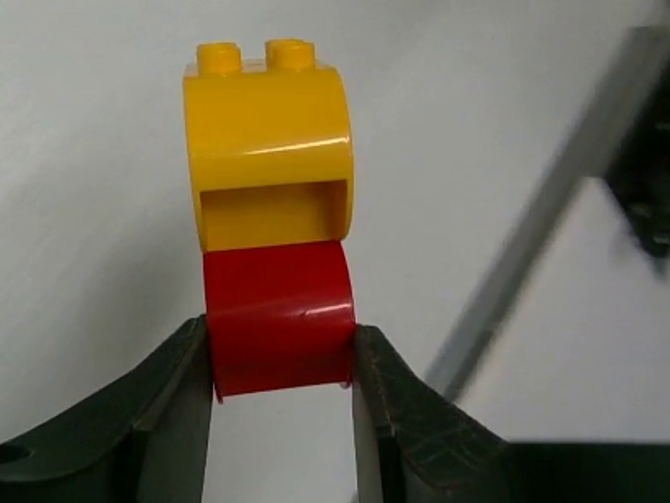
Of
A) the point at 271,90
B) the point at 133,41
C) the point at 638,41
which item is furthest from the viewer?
the point at 638,41

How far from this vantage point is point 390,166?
369 mm

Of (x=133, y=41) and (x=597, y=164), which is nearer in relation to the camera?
(x=133, y=41)

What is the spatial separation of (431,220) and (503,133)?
3.34 inches

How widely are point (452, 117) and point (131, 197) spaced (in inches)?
8.09

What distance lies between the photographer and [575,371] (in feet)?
1.525

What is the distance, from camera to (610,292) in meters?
0.487

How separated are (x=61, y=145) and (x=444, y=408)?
0.743 feet

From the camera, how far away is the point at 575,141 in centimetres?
46.7

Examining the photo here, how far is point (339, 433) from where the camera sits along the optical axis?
13.78 inches

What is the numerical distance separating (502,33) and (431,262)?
0.159 metres

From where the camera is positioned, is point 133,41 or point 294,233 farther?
point 133,41

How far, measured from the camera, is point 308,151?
0.123 meters

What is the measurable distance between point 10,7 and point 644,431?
52.2cm

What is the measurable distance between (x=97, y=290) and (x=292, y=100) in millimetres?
183

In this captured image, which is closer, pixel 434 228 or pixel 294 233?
pixel 294 233

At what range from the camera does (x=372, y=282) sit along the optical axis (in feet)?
1.187

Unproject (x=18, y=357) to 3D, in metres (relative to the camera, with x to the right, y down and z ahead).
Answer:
(-0.130, 0.044, 0.257)

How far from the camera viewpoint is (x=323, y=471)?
345 mm

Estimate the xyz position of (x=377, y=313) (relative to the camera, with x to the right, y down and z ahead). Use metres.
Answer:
(0.024, 0.035, 0.364)

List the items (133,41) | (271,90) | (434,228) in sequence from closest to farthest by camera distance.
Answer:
(271,90), (133,41), (434,228)

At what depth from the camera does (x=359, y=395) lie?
12.3cm

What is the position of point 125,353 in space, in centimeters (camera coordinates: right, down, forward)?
(-9.4, 4.5, 28.2)
